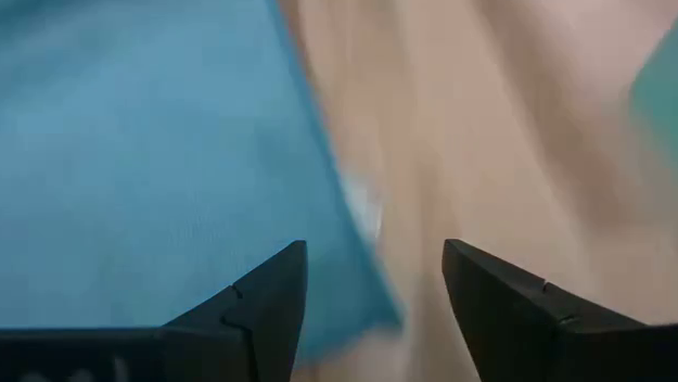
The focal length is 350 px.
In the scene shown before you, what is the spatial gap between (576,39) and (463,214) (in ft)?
0.42

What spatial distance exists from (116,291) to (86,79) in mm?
98

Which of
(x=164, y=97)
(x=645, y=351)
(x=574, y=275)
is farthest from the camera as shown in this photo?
(x=164, y=97)

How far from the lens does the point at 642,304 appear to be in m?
0.11

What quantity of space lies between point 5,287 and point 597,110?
233 mm

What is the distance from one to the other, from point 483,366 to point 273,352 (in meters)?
0.05

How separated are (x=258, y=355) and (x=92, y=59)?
0.16 meters

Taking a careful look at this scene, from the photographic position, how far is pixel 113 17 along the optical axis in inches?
6.63

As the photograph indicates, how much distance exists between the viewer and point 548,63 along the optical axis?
0.17 meters

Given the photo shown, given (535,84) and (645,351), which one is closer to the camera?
(645,351)

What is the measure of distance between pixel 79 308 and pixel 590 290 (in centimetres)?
16.2

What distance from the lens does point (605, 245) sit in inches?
4.86

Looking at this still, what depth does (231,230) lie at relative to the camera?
119 mm

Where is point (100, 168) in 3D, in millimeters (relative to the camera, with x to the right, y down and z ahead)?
(-88, -8, 129)

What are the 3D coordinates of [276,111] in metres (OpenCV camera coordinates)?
(-0.026, -0.033, 0.146)

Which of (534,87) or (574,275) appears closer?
(574,275)

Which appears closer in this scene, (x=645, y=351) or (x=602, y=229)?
(x=645, y=351)

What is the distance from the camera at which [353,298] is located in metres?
0.11

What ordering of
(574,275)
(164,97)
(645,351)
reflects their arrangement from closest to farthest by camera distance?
(645,351) → (574,275) → (164,97)

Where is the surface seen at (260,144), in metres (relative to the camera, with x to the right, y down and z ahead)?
(-0.030, -0.018, 0.137)

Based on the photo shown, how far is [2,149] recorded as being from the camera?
132 millimetres

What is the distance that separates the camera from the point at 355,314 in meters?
0.11

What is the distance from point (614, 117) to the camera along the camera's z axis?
0.15 metres
